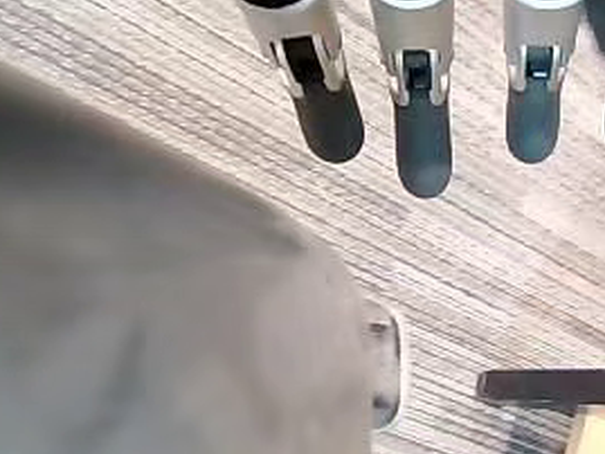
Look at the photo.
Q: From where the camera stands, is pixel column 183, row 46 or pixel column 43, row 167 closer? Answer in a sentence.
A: It looks like pixel column 43, row 167 is nearer.
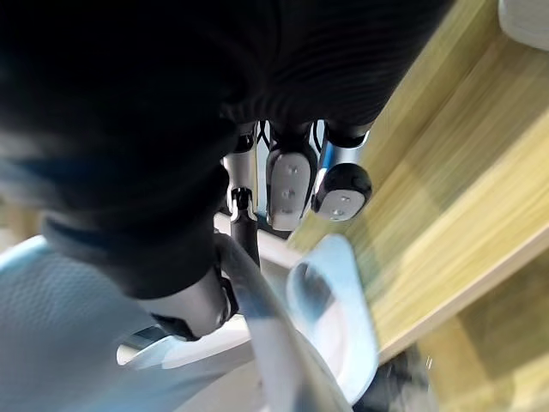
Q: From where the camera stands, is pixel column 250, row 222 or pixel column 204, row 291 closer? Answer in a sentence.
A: It looks like pixel column 204, row 291 is nearer.
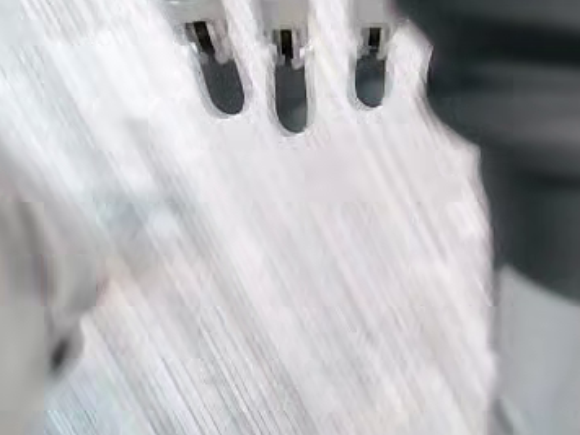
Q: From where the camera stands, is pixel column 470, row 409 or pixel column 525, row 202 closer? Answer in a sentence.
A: It looks like pixel column 525, row 202 is nearer.
